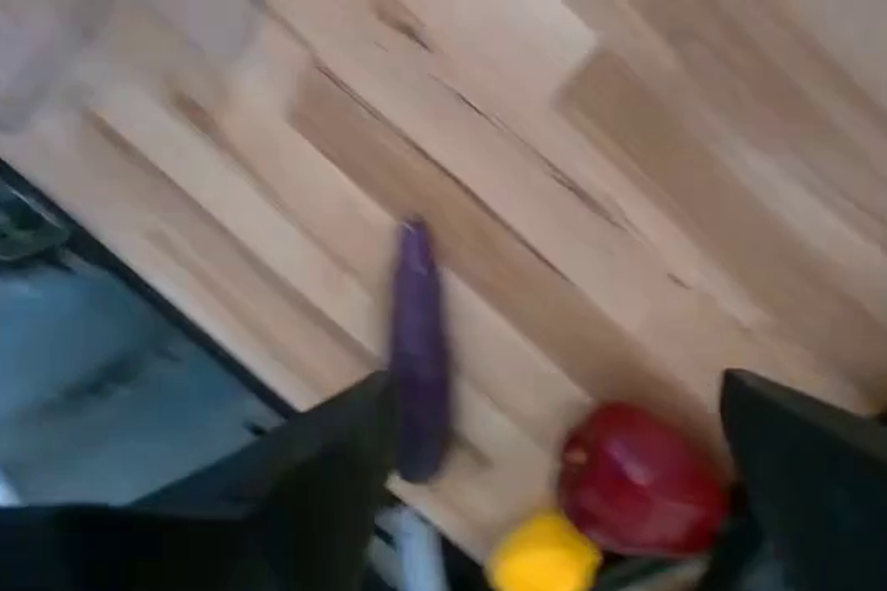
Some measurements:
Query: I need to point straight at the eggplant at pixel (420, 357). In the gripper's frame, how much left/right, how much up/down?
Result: left 63 mm, down 72 mm
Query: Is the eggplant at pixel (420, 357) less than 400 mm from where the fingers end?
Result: yes
